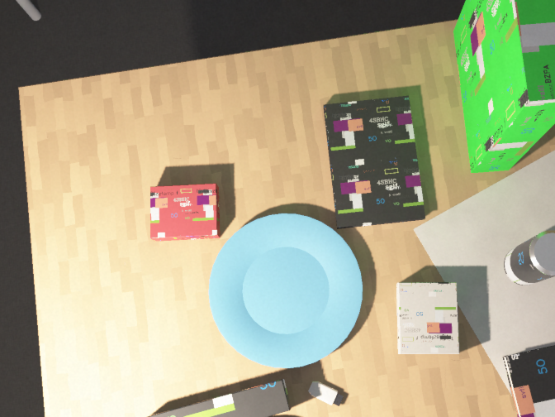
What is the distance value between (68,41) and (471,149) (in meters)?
1.416

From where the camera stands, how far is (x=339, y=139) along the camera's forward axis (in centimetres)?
100.1

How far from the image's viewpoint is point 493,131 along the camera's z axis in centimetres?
85.3

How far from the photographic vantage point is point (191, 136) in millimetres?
1028

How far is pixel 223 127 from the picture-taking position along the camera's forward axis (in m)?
1.027

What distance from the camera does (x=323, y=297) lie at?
96.8 cm

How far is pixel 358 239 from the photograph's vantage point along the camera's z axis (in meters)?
0.984

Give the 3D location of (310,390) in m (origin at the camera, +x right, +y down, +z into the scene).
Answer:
(0.043, 0.236, 0.942)

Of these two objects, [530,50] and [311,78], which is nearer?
[530,50]

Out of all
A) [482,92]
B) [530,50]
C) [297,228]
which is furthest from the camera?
[297,228]

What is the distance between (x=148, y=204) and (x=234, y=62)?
0.775 feet

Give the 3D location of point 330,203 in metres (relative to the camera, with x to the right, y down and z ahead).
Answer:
(0.073, -0.007, 0.996)

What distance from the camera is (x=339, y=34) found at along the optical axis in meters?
2.006

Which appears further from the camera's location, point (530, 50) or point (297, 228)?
point (297, 228)

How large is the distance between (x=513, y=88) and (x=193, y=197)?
1.440 ft

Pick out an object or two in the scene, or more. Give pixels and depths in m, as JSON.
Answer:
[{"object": "box", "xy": [184, 212], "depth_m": 0.979}, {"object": "book", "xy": [373, 162], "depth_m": 0.991}, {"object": "can", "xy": [539, 258], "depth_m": 0.830}]

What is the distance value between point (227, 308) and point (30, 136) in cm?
37.2

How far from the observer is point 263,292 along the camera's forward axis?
97.4cm
